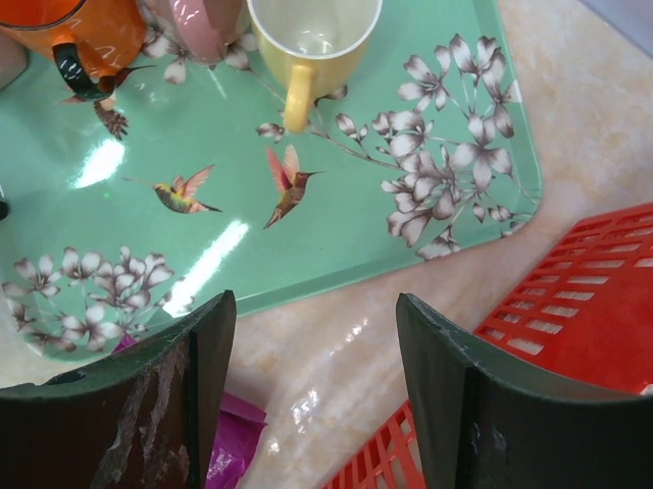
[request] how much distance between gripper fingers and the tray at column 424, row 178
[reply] 23.0 cm.
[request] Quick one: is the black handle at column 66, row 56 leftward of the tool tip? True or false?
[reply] True.
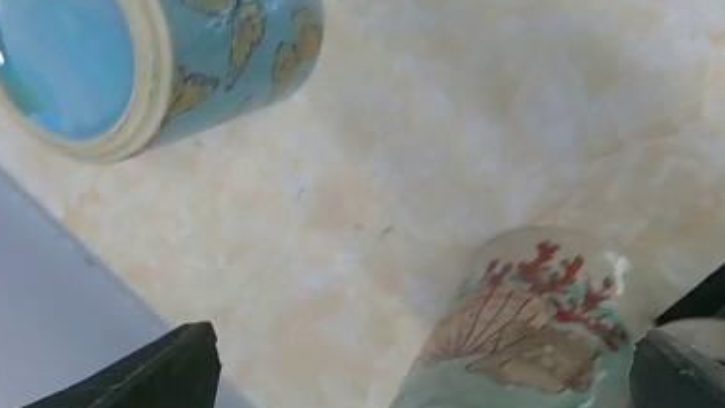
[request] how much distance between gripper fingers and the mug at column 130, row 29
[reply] 15.5 cm.
